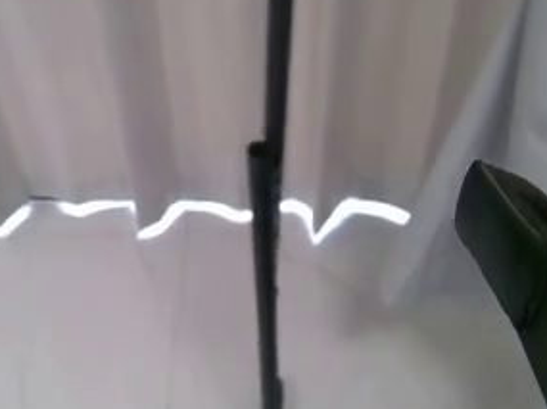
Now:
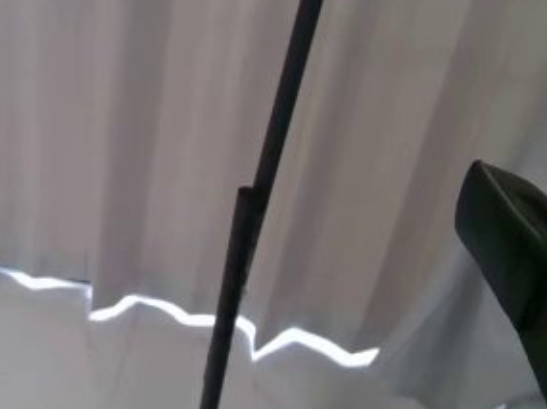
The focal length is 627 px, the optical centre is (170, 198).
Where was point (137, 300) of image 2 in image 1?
[183, 208]
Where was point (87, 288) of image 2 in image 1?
[131, 206]
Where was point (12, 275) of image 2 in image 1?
[56, 205]
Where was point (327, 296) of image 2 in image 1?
[378, 165]
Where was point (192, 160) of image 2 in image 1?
[207, 57]
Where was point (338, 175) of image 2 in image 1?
[369, 41]
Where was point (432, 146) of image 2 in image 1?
out of view
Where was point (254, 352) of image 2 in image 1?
[313, 235]
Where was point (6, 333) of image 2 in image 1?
[63, 269]
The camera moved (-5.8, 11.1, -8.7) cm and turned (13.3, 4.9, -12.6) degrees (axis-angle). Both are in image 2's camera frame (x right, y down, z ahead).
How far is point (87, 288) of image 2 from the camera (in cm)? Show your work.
In image 1: (131, 206)
Lens distortion: small
With the camera's turn undone = (131, 206) rotated by (-13.3, -4.9, 12.6) degrees = (58, 339)
Disparity in y = 339 − 288 = 51 px
Pixels from centre = 339 − 198 = 141 px
Depth = (focal length × move down − pixels from centre × move ahead) ÷ disparity = (627 × 11.1 − 141 × (-8.7)) ÷ 51 = (6959.7 − (-1226.7)) ÷ 51 = 8186.4 ÷ 51 = 160.5 cm
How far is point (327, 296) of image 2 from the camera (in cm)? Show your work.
In image 1: (378, 165)
Lens distortion: small
With the camera's turn undone = (378, 165) rotated by (-13.3, -4.9, 12.6) degrees = (310, 350)
Disparity in y = 350 − 296 = 54 px
Pixels from centre = 350 − 198 = 152 px
Depth = (focal length × move down − pixels from centre × move ahead) ÷ disparity = (627 × 11.1 − 152 × (-8.7)) ÷ 54 = (6959.7 − (-1322.4)) ÷ 54 = 8282.1 ÷ 54 = 153.4 cm
